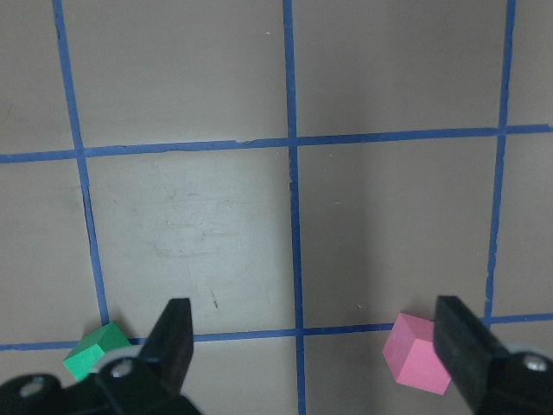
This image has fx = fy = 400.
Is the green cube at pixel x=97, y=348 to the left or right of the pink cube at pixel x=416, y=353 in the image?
left

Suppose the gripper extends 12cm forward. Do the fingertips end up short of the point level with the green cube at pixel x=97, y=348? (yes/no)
Yes.

